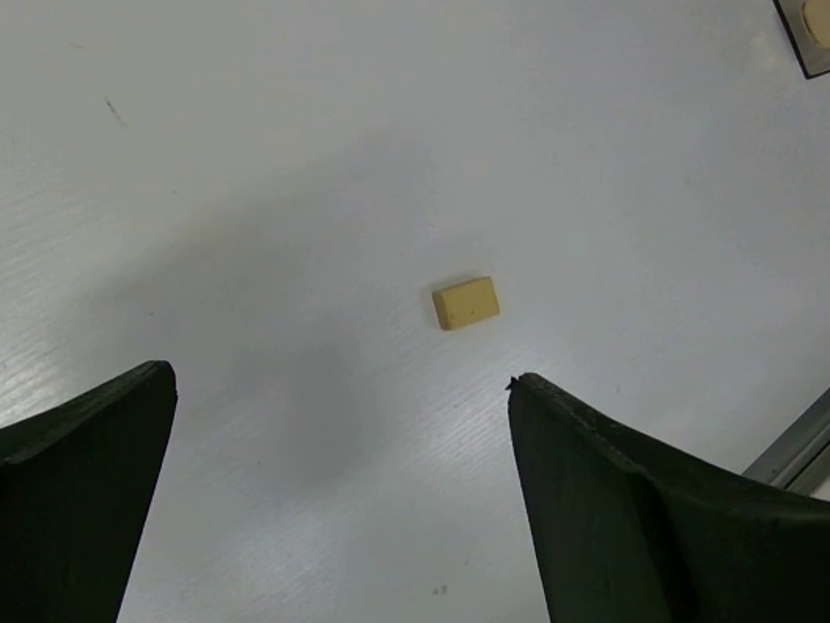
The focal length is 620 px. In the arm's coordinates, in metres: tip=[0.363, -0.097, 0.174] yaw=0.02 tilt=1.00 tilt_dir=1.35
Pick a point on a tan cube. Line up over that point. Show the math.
Tan cube: pixel (469, 302)
Spot straight below the gripper: (233, 370)
Gap right in the picture ≈ 0.124 m
Gap up in the picture ≈ 0.037 m
Picture right, in the arm's axes = (cos(yaw), sin(yaw)) = (cos(0.02), sin(0.02)) = (1.000, 0.020)
Picture up, in the arm's axes = (-sin(yaw), cos(yaw)) = (-0.020, 1.000)
Move = gap right × picture right + gap up × picture up = 0.124 × (1.000, 0.020) + 0.037 × (-0.020, 1.000) = (0.123, 0.039) m
Goal = tip + move = (0.363, -0.097) + (0.123, 0.039) = (0.486, -0.058) m
Distance to move = √(0.123² + 0.039²) = 0.129 m
Already lined up (within 0.02 m)? 0.129 ≥ 0.02, so no
